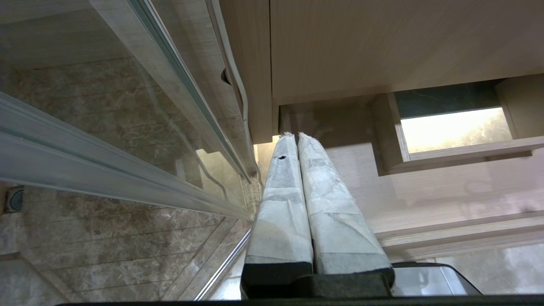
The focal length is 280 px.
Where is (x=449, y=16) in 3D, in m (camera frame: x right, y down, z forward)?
(0.240, -0.188, 0.367)

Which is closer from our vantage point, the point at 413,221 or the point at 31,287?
the point at 413,221

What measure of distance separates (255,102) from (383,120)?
351 mm

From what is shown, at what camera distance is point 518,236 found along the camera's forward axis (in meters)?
0.540

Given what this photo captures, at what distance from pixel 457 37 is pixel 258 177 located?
26.77 inches

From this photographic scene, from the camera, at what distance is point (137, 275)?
0.887 metres

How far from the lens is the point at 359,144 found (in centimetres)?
75.8

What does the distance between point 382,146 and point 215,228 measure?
1.925 ft

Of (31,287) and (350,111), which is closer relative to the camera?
(350,111)

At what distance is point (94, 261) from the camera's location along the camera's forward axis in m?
0.897

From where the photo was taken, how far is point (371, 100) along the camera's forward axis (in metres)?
0.742

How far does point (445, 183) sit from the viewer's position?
74.6cm

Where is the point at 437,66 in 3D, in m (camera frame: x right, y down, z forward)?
(0.306, -0.166, 0.503)

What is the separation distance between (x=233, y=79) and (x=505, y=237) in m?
0.604

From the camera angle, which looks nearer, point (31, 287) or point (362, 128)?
point (362, 128)

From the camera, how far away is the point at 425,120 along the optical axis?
80.2 centimetres

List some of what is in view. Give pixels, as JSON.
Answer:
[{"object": "glass panel", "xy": [106, 128]}]

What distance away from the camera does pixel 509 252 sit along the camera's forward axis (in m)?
0.945
